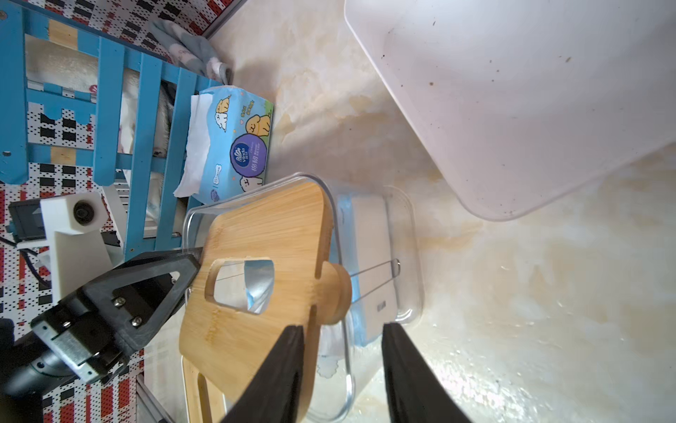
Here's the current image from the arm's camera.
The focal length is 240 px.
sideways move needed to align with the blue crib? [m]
0.246 metres left, roughly.
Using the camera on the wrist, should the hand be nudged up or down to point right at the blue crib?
Up, in the image.
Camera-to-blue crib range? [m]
0.307 metres from the camera.
